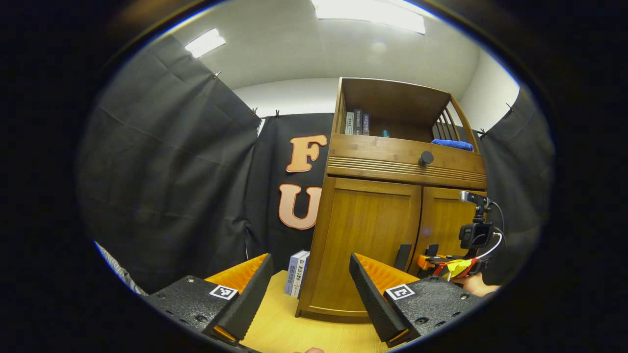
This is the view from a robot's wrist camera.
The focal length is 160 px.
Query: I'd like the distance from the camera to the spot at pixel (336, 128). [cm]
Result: Roughly 49.6 centimeters from the viewpoint.
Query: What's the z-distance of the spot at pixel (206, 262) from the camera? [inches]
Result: The spot at pixel (206, 262) sits about 24.5 inches away.
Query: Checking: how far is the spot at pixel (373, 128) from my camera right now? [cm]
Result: The spot at pixel (373, 128) sits about 83.0 centimeters away.
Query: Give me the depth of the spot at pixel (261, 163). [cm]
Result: 111.2 centimeters, roughly.
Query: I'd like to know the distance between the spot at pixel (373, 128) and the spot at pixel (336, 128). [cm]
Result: About 45.8 centimeters apart.
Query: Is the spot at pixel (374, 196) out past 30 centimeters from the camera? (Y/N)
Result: Y.
